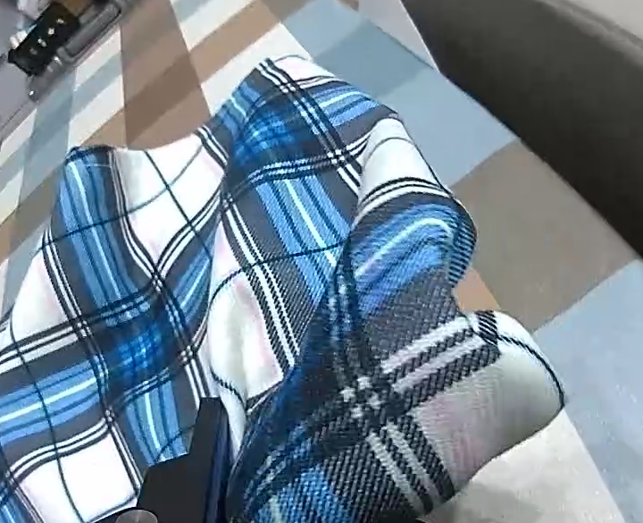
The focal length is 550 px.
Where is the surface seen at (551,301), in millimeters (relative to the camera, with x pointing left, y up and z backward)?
(-68, -11, -151)

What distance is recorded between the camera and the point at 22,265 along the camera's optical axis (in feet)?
1.157

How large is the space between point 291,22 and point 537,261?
0.237m

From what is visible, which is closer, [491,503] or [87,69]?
[491,503]

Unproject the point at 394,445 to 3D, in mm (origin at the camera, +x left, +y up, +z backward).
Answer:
(-9, -22, -64)

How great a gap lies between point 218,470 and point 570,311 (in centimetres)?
10.7

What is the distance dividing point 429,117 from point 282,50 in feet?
0.430

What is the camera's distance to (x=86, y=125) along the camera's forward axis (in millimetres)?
422

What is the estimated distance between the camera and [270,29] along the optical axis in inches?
13.16

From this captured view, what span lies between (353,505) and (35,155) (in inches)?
19.58

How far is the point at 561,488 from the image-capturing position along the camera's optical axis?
0.399 ft

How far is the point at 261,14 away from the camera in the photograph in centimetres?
35.4

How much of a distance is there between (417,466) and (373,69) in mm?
226

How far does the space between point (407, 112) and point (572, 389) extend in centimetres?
13.8

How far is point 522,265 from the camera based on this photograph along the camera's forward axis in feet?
0.533

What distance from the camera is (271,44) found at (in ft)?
1.056

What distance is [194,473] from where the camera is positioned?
9.2 centimetres

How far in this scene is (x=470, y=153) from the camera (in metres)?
0.199

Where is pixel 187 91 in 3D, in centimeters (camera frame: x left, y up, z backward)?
(8.7, 11.4, -34.8)
